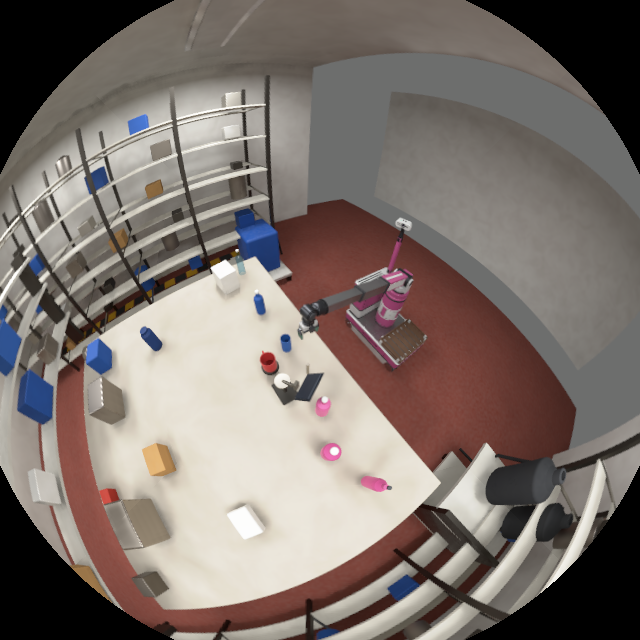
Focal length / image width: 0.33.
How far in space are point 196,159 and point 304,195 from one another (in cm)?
244.1

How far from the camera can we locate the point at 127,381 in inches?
45.50

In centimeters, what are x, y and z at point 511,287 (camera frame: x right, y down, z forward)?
(441.9, -75.0, 343.5)

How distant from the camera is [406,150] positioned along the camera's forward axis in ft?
12.999

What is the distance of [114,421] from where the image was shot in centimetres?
91.0

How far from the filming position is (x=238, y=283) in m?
1.784

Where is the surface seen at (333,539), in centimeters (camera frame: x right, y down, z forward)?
(7.4, 120.8, 71.3)

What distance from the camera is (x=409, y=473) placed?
962 millimetres

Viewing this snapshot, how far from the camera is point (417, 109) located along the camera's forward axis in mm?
2919

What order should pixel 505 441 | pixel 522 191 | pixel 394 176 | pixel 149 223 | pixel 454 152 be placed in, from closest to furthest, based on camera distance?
1. pixel 505 441
2. pixel 149 223
3. pixel 522 191
4. pixel 454 152
5. pixel 394 176

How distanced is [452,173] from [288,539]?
6232 millimetres

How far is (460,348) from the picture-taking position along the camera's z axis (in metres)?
2.454

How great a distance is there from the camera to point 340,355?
7.669ft

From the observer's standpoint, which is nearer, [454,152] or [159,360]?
[159,360]

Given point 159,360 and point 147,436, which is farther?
point 159,360

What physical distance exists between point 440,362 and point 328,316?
5.094 feet

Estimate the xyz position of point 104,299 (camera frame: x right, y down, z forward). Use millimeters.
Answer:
(-2829, -269, 1738)

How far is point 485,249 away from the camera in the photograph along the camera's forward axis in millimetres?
3678

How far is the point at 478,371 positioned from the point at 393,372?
4.302ft

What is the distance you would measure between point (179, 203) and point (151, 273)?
157.8 cm

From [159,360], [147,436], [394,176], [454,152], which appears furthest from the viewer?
[394,176]

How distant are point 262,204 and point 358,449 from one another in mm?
4288

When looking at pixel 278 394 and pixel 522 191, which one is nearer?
pixel 278 394
